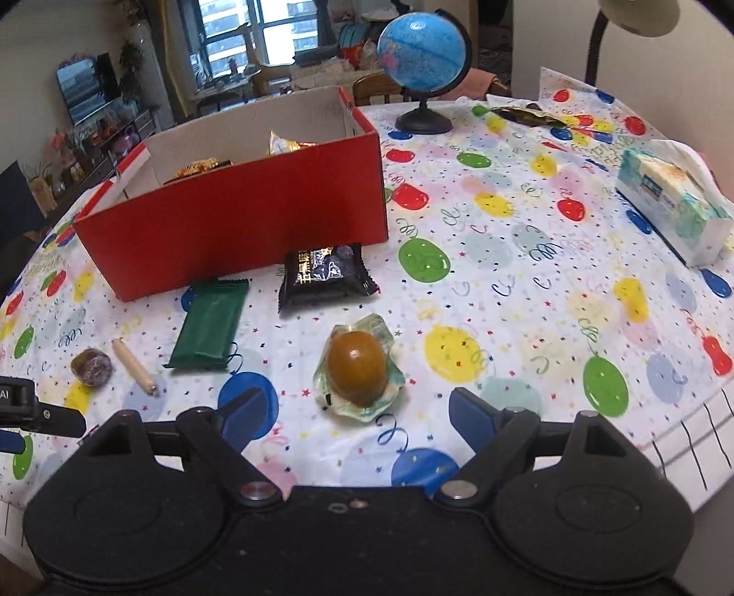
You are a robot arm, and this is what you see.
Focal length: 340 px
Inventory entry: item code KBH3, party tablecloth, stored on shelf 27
Operator: Let me know whether the green bar at (209, 323) is farther from the camera than 20 inches. (yes/no)
Robot: No
Operator: If I'm looking through this camera, how far away is the beige stick at (136, 366)? (in inches)
Robot: 8.9 inches
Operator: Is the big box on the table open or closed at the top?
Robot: The box is open at the top.
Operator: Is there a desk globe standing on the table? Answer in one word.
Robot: Yes
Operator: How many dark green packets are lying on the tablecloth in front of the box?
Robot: Just one
Operator: In three-dimensional space, how far apart are the beige stick at (136, 366) and the red box at (239, 229)? (in inches)
Robot: 5.5 inches
Operator: Estimate how far from the lens the red box at (239, 229) is. (in inches)
Robot: 10.1 inches
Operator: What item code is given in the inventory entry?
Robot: KBH3
